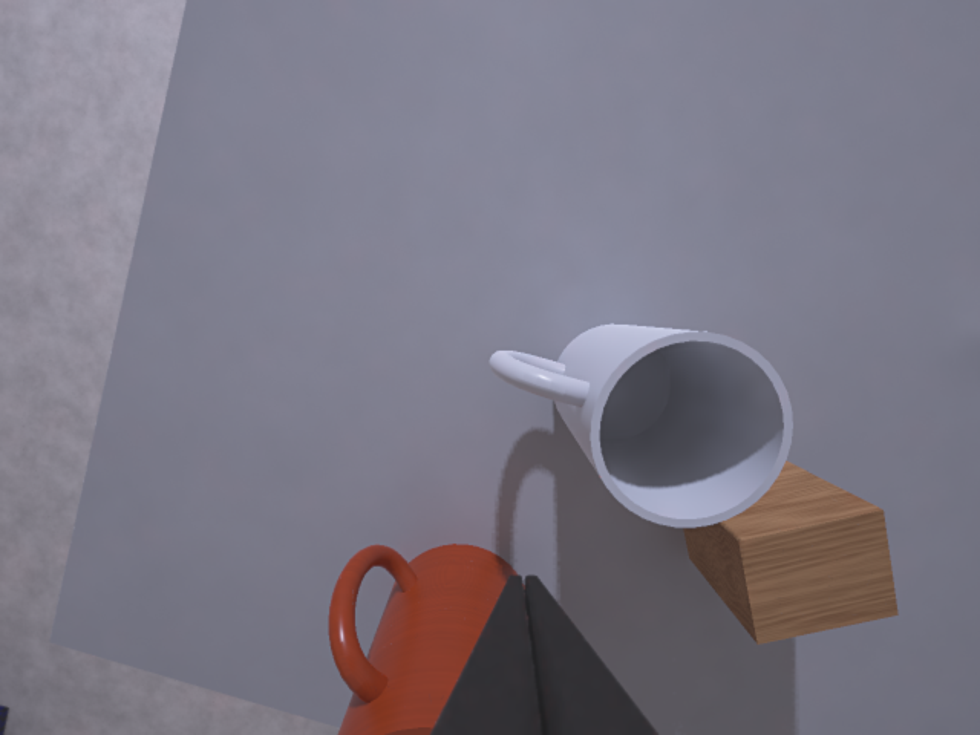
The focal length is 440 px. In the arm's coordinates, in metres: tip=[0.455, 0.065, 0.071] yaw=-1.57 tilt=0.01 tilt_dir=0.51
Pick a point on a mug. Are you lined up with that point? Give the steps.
Mug: pixel (412, 633)
Going straight down, the gripper lands at: (507, 445)
Offset right in the image ~ -0.040 m
Offset up in the image ~ -0.063 m
Image right, in the arm's axes = (cos(yaw), sin(yaw)) = (cos(-1.57), sin(-1.57)) = (0.001, -1.000)
Image up, in the arm's axes = (-sin(yaw), cos(yaw)) = (1.000, 0.001)
Move = offset right * image right + offset up * image up = -0.040 * (0.001, -1.000) + (-0.063) * (1.000, 0.001) = (-0.063, 0.040) m
New position = tip + move = (0.455, 0.065) + (-0.063, 0.040) = (0.392, 0.105) m
Length of the move = sqrt((-0.063)**2 + 0.040**2) = 0.075 m
Lined up (within 0.02 m)? 0.075 >= 0.02, so no
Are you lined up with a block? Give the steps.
Block: pixel (798, 559)
Going straight down, the gripper lands at: (507, 445)
Offset right in the image ~ 0.120 m
Offset up in the image ~ -0.025 m
Image right, in the arm's axes = (cos(yaw), sin(yaw)) = (cos(-1.57), sin(-1.57)) = (0.001, -1.000)
Image up, in the arm's axes = (-sin(yaw), cos(yaw)) = (1.000, 0.001)
Move = offset right * image right + offset up * image up = 0.120 * (0.001, -1.000) + (-0.025) * (1.000, 0.001) = (-0.025, -0.120) m
New position = tip + move = (0.455, 0.065) + (-0.025, -0.120) = (0.430, -0.055) m
Length of the move = sqrt((-0.025)**2 + (-0.120)**2) = 0.123 m
Lined up (within 0.02 m)? 0.123 >= 0.02, so no
